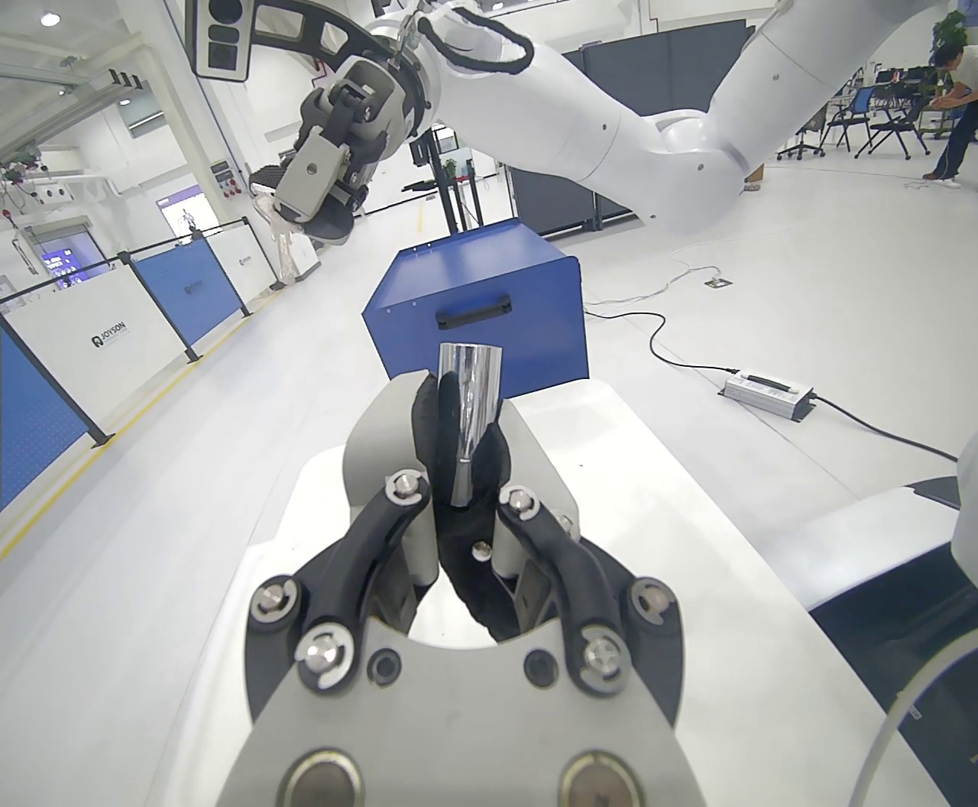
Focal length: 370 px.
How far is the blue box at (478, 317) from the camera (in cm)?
69.5
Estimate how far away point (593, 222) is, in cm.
380.9
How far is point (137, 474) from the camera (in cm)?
211.1
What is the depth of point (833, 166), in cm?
386.0
